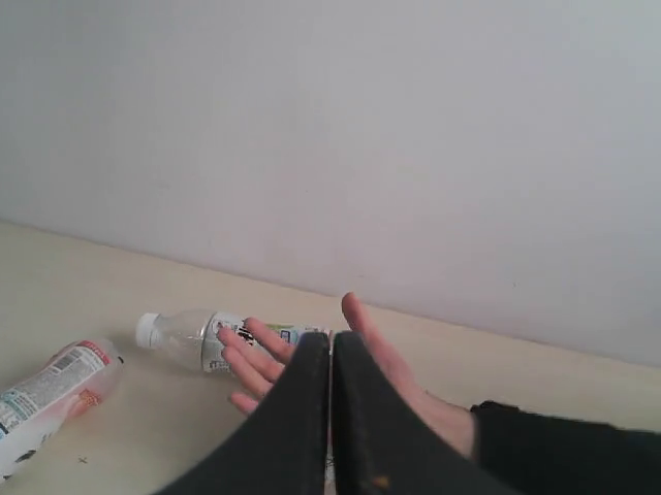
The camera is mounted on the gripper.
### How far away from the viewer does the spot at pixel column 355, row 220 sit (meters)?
Maybe 0.716 meters.

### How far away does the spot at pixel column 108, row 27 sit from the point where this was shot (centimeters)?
Close to 71.4 centimeters.

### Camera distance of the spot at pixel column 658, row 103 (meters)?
Its depth is about 0.567 meters.

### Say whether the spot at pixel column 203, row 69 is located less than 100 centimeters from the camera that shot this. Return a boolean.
true

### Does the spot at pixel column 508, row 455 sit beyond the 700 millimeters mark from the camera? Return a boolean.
false

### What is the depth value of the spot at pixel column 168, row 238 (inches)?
Looks like 32.1 inches.

